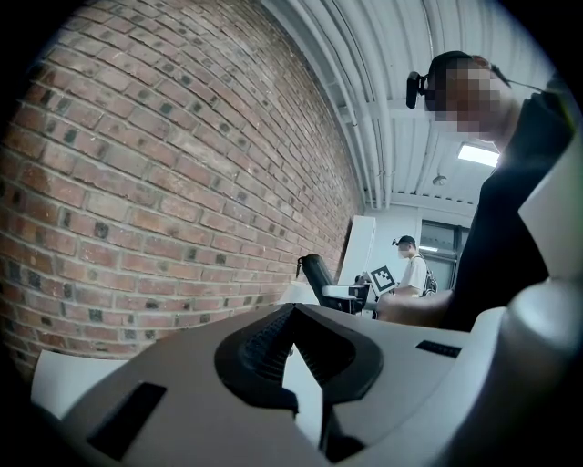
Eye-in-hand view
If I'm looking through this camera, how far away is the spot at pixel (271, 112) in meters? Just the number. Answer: 0.509
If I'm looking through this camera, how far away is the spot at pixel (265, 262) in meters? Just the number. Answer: 0.643
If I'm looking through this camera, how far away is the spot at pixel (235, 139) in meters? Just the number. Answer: 0.416
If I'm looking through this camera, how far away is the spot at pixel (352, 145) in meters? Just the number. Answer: 1.412
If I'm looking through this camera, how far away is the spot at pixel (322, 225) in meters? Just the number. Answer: 1.097
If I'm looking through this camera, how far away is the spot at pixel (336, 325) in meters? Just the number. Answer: 0.073
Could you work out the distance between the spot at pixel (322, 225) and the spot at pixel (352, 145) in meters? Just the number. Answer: 1.153
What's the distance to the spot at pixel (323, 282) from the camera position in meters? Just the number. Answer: 0.328
